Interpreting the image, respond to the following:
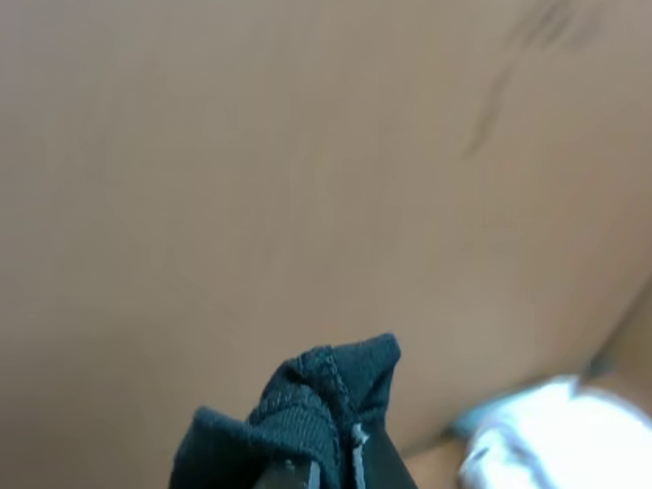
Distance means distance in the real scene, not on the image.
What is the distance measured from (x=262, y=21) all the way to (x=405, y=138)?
0.518 feet

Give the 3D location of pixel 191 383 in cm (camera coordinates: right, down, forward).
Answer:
(-12.2, 12.6, 46.5)

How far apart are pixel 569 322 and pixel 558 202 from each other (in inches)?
13.13

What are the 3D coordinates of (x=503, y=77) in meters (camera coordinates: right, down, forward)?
(0.153, -0.143, 0.433)

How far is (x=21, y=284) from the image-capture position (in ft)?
1.09

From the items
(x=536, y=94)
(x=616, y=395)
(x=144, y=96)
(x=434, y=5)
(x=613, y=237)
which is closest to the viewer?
(x=144, y=96)

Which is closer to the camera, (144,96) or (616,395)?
(144,96)

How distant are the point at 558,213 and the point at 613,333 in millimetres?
541

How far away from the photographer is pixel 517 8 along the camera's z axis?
39.9 centimetres

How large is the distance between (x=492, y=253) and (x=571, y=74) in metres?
0.21

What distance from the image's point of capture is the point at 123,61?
28.3 cm

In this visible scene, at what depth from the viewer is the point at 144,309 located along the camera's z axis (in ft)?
1.27

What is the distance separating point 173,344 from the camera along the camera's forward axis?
16.68 inches

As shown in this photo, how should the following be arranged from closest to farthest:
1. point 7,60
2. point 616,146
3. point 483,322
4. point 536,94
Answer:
point 7,60 < point 536,94 < point 616,146 < point 483,322

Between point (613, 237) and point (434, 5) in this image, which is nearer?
point (434, 5)

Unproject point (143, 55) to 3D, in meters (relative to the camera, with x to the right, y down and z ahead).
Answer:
(-0.101, -0.105, 0.286)

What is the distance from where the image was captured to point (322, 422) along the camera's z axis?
86 millimetres

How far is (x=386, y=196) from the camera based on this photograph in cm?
44.4

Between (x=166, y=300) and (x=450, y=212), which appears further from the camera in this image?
(x=450, y=212)

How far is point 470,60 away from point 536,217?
256mm

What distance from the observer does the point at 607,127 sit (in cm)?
56.0

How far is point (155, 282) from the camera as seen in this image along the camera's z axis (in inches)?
14.92

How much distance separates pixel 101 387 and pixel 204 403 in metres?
0.10
